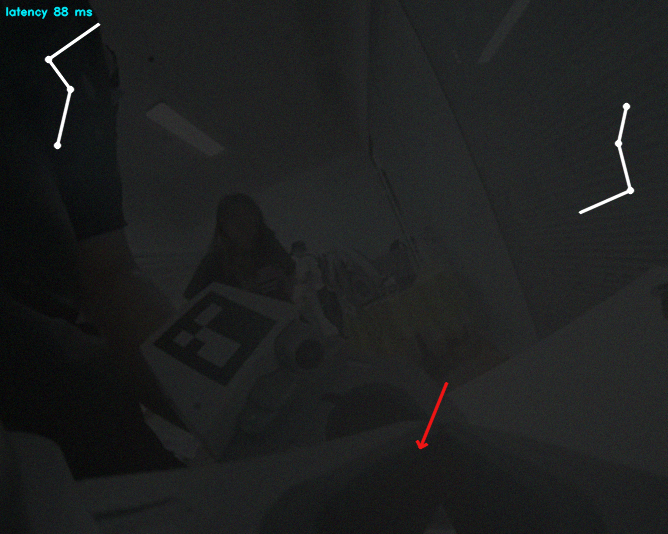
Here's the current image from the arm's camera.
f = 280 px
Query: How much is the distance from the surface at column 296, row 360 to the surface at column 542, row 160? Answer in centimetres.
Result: Around 85.1 centimetres.
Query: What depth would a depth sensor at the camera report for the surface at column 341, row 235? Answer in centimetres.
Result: It's 438.7 centimetres away.
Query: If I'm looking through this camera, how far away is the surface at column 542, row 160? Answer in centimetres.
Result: Maybe 63.8 centimetres.
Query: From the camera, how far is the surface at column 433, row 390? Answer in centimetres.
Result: 14.7 centimetres from the camera.
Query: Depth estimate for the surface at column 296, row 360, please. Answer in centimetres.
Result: 15.6 centimetres or so.
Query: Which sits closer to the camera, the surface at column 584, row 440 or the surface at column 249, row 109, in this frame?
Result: The surface at column 584, row 440, I think.
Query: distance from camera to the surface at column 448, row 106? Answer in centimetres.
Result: Close to 110.3 centimetres.
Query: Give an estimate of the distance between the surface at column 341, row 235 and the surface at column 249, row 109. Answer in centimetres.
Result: Approximately 229.9 centimetres.
